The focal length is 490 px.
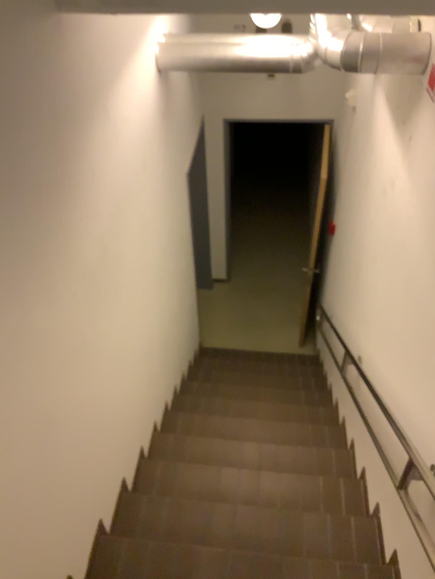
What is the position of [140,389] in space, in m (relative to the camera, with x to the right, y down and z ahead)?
(-0.41, 0.53, 2.59)

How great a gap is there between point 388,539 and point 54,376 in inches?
58.2

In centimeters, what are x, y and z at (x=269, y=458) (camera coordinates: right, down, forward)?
(30, 96, 279)

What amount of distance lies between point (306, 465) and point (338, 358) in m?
0.98

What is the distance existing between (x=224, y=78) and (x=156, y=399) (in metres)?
2.80

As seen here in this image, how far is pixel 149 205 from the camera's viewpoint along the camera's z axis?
2.56m

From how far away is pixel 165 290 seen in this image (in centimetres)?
301

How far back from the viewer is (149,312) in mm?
2651

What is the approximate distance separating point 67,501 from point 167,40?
2.37 meters

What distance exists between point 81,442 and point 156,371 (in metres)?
1.17

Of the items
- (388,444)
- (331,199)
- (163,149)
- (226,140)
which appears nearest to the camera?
(388,444)

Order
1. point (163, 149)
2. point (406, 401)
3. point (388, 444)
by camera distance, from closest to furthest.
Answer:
point (406, 401) → point (388, 444) → point (163, 149)

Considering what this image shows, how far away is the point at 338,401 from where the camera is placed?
11.2 feet

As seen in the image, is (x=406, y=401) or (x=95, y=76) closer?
(x=95, y=76)

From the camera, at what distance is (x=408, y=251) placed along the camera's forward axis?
6.50 feet

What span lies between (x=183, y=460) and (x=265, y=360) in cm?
192

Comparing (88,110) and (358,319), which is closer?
(88,110)

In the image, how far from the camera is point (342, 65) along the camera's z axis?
1.88 metres

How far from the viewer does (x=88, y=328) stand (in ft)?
5.84

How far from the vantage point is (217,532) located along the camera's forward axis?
2.11 metres

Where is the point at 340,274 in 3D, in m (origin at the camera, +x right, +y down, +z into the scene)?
(0.95, -0.12, 3.80)

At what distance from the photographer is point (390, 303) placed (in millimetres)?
2201

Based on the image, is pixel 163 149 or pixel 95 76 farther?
pixel 163 149
